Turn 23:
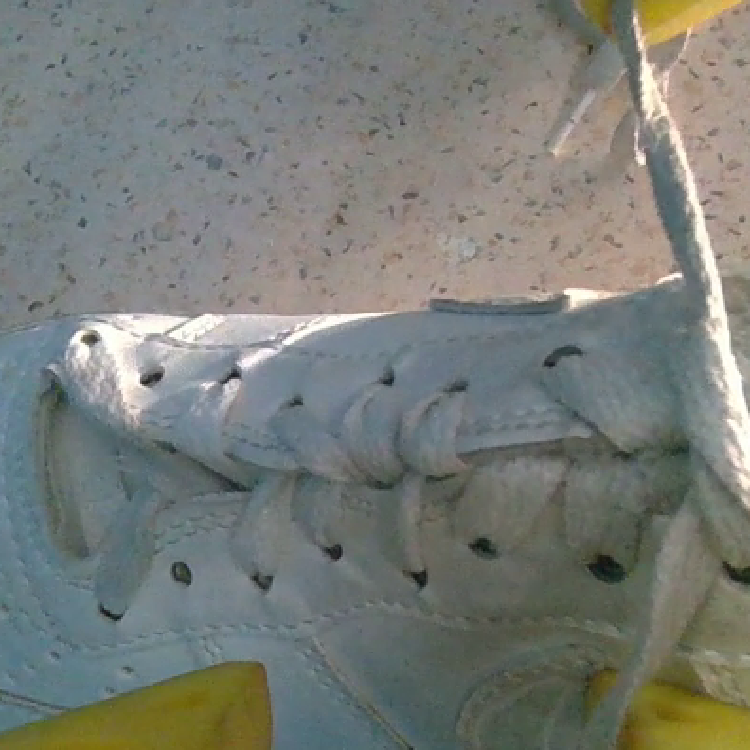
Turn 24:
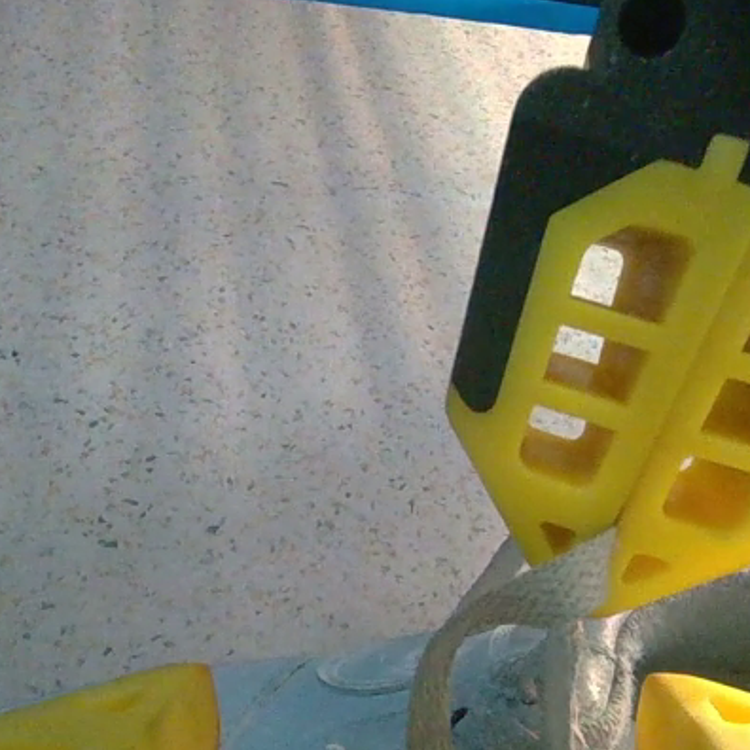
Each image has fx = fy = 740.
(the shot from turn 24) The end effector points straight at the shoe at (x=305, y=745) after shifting 0.9 inches left and 1.6 inches down.
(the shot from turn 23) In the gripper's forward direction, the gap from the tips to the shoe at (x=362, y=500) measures 0.3 inches.
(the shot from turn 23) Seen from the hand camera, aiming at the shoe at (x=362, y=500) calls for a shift up.
